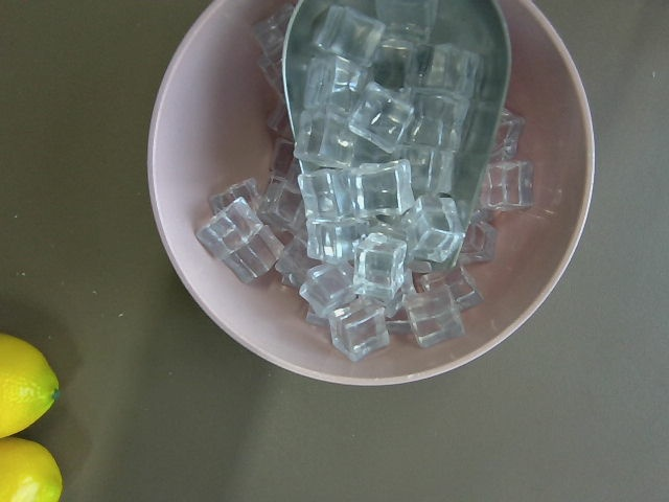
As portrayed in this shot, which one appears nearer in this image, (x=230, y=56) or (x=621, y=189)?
(x=230, y=56)

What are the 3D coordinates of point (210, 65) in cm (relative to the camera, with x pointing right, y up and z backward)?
(-6.1, 9.0, -23.5)

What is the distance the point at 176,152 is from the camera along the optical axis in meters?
0.237

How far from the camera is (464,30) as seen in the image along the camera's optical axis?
21.2 cm

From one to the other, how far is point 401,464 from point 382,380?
0.439ft

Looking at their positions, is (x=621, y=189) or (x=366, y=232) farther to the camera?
(x=621, y=189)

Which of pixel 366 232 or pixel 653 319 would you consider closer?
pixel 366 232

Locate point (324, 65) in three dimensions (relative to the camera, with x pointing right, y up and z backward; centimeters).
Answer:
(-0.5, 8.6, -22.6)

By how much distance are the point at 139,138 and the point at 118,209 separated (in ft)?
0.163

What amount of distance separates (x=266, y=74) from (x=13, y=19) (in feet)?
0.627

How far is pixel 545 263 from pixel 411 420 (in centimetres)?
15.3

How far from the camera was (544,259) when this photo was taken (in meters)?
0.231

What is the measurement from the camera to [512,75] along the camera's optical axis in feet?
0.796

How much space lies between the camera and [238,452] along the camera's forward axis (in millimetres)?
334

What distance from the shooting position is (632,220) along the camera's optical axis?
1.000 ft

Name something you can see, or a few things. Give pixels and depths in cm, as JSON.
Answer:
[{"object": "metal scoop", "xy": [477, 27], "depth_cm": 20.7}]

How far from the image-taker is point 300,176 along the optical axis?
23.3cm

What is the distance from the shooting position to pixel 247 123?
0.283 m
